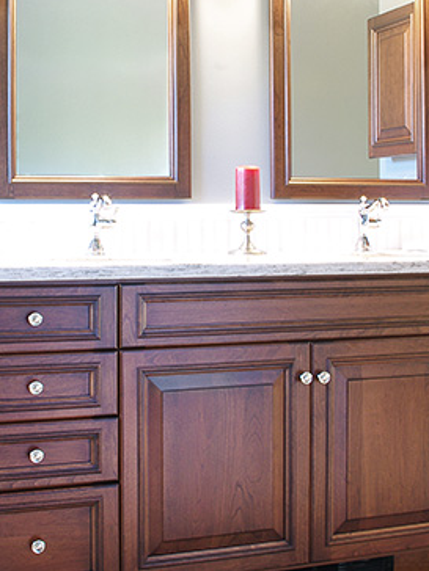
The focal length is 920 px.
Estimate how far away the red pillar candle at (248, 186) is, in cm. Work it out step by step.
Opposite edges: (248, 166), (248, 212)
True size ~ 13.5 cm
Size in pixels = 212 - 166 = 46 px
Distance = focal length * true size / size in pixels = 920 * 13.5 / 46 = 270.0 cm
